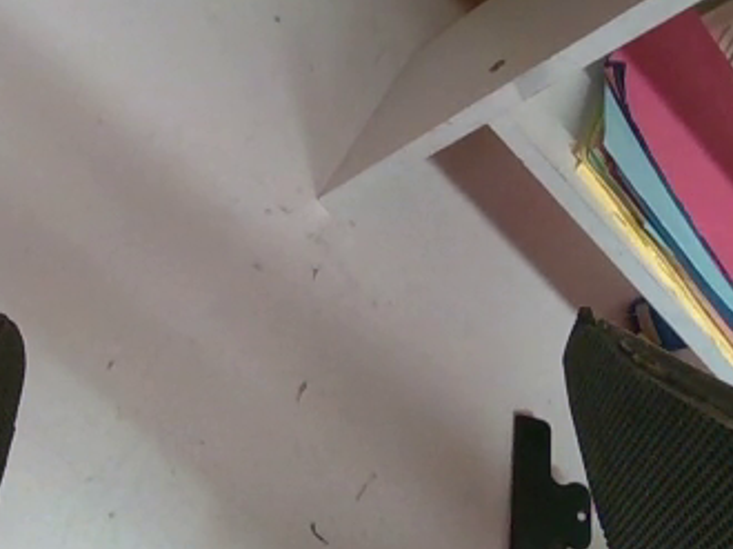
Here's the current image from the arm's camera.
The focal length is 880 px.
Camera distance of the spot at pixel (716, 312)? 16.8 inches.
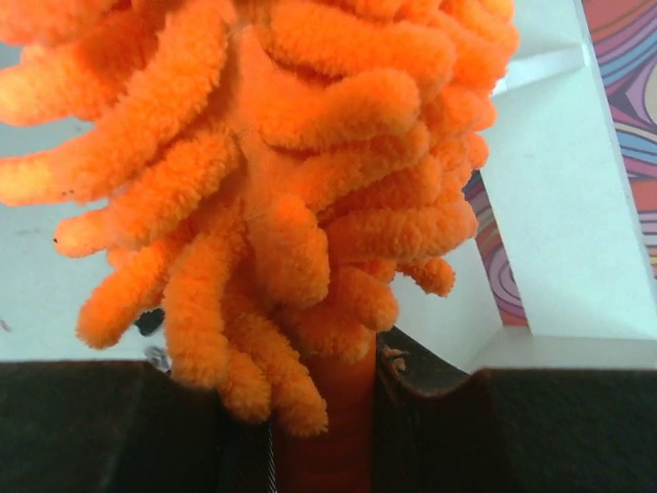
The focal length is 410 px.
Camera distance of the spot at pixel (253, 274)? 2.8 inches.
